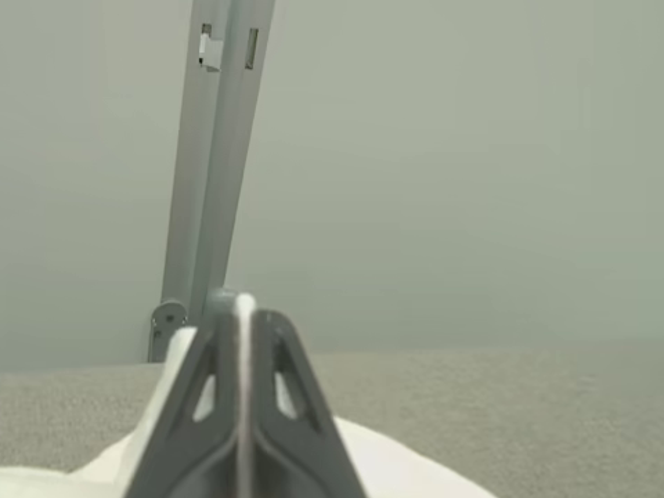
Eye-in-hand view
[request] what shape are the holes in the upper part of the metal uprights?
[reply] They're narrow, upright rectangular slots.
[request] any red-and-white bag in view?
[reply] No, there's no red-and-white bag in view.
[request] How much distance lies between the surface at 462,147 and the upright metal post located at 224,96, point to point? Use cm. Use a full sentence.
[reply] Taking depth into account, the surface at 462,147 and the upright metal post located at 224,96 are 26.6 cm apart.
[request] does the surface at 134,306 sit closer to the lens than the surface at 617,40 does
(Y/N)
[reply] Y
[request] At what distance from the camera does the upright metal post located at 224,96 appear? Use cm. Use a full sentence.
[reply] Measured from the camera, the upright metal post located at 224,96 is 60.3 cm away.
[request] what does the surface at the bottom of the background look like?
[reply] It's a flat, speckled grey surface in front of a plain pale wall.
